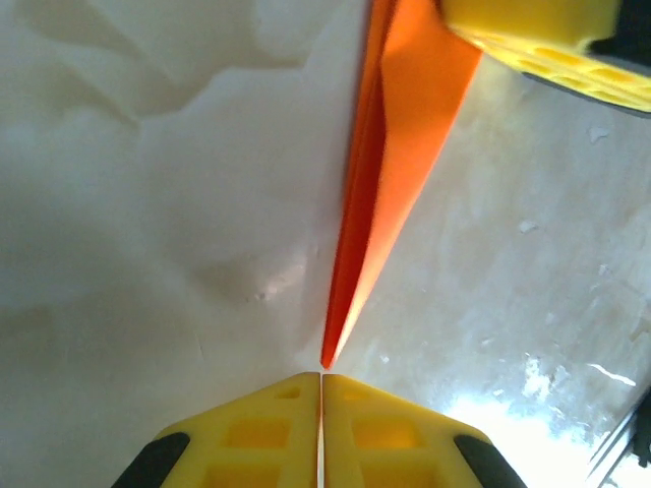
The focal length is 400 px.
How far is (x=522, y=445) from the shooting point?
7.46 inches

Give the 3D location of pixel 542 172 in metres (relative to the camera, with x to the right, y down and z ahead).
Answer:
(0.080, -0.027, 0.141)

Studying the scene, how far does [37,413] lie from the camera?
6.8cm

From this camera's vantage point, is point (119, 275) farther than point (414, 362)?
No

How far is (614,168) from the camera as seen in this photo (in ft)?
0.571

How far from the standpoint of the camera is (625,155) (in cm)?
17.7

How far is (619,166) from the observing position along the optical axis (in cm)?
17.7

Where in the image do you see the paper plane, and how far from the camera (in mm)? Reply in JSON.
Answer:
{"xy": [391, 173], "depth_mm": 95}

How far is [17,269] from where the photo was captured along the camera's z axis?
0.061 metres

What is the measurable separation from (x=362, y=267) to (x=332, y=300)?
0.035 ft

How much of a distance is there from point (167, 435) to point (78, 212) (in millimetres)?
38

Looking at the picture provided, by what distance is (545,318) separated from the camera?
17.0 cm

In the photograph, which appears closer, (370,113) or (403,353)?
(370,113)

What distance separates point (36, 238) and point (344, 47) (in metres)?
0.068

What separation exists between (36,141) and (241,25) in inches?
1.55

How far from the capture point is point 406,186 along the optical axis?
100 mm

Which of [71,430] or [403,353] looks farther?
[403,353]

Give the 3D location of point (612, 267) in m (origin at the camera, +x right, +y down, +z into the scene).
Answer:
(0.149, 0.010, 0.201)
